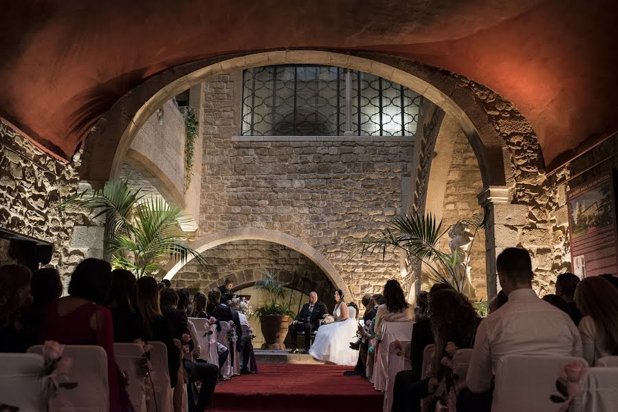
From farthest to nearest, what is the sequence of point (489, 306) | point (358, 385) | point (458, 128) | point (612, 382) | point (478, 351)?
point (458, 128)
point (358, 385)
point (489, 306)
point (478, 351)
point (612, 382)

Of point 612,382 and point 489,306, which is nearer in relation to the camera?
point 612,382

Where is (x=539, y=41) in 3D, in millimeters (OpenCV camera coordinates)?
(1938, -1386, 5219)

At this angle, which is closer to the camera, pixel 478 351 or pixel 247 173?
pixel 478 351

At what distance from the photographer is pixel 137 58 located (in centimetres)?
574

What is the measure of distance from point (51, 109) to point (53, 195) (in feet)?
2.69

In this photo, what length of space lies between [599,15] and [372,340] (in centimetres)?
363

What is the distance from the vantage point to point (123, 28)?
5.20 meters

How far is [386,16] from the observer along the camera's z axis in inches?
211

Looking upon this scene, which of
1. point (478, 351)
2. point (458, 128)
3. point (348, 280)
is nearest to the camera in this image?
point (478, 351)

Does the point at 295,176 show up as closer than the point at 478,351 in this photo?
No

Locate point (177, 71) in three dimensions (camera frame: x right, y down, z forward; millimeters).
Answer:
(-1335, -1367, 6273)

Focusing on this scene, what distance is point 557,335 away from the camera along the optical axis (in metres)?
2.20

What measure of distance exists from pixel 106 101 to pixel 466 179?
5.76 meters

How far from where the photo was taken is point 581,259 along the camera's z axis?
17.5 ft

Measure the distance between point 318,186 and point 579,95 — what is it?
25.4 feet

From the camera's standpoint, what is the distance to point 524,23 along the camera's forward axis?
5.15 m

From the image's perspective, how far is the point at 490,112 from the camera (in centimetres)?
625

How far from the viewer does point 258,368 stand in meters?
8.72

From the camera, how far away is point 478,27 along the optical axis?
5.39 m

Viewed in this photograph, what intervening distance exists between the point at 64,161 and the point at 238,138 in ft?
23.5

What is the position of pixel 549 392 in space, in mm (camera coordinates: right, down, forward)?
(778, 604, 2006)

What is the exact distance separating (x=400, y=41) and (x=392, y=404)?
3364 millimetres
